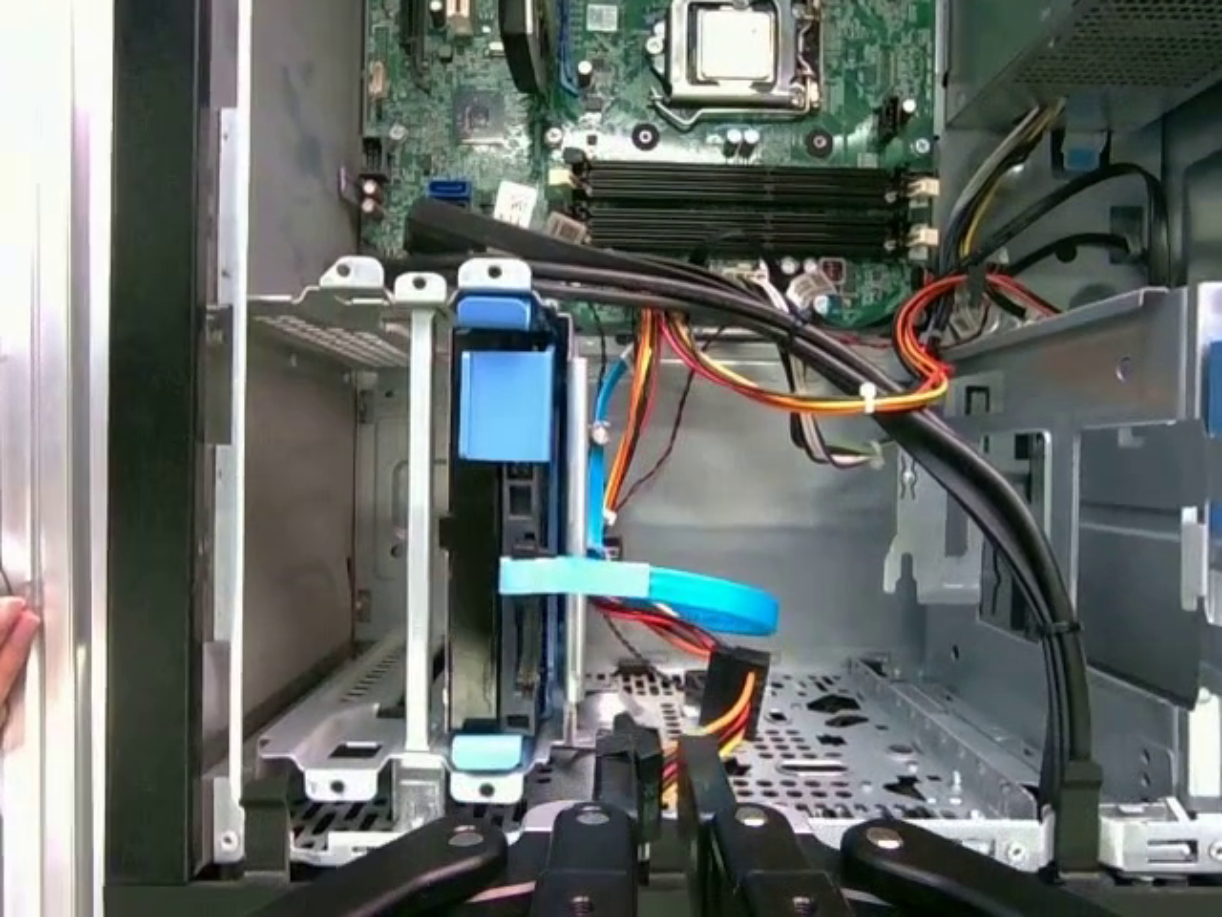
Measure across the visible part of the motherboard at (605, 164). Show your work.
Actual span ≈ 24.2 cm
Edges: (363, 164), (932, 164)
Span in the image = 932 − 363 = 569 px
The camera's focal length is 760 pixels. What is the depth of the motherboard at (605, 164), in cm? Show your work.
Depth = focal length × actual span ÷ span in the image = 760 × 24.2 ÷ 569 = 32.3 cm
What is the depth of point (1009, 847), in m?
0.172
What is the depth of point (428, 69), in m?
0.319
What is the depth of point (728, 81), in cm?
31.9
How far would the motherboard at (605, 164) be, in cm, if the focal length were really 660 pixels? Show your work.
Depth = focal length × actual span ÷ span in the image = 660 × 24.2 ÷ 569 = 28.1 cm
